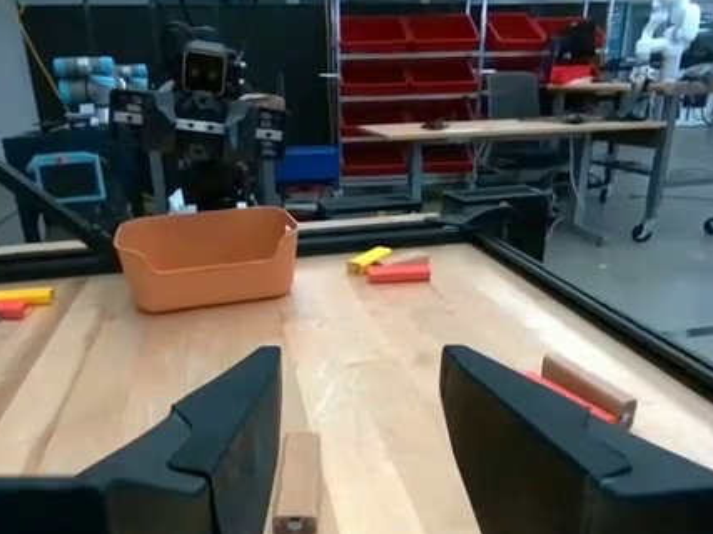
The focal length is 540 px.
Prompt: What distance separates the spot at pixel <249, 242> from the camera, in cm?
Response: 69.4 cm

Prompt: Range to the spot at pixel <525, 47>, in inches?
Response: 177.1 in

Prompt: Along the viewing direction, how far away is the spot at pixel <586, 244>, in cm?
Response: 345.7 cm

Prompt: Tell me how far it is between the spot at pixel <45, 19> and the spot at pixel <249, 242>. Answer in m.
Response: 3.812 m

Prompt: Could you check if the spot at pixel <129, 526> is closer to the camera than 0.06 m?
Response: yes

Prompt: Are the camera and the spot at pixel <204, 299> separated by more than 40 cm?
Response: yes

